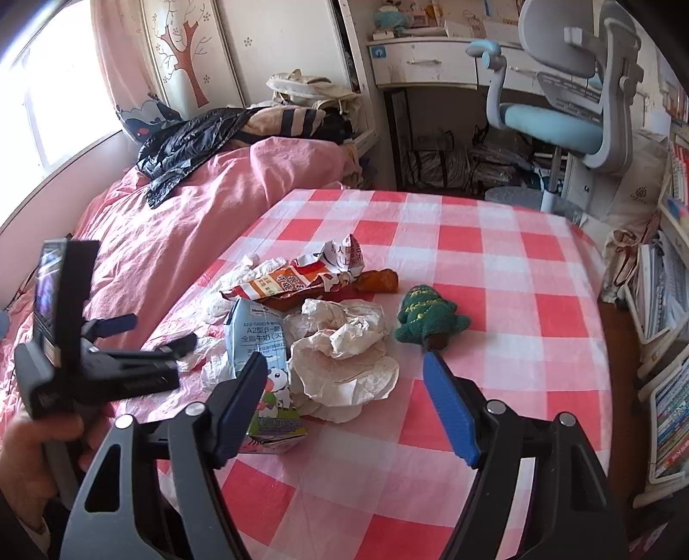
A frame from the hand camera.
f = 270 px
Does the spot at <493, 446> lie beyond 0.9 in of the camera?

Yes.

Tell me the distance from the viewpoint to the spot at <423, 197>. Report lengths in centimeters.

38.0

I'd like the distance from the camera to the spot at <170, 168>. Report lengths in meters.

0.689

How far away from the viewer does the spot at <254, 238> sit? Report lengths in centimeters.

38.5

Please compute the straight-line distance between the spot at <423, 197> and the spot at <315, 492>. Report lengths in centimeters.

39.5

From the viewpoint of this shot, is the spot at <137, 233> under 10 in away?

No.

